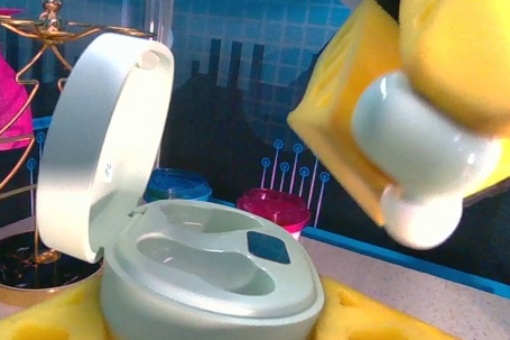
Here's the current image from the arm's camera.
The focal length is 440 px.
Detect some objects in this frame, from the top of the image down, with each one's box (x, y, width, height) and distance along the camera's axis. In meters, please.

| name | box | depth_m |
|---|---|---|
| blue lidded container | [142, 168, 70, 34] | 0.587 |
| pink lidded container | [237, 189, 73, 51] | 0.542 |

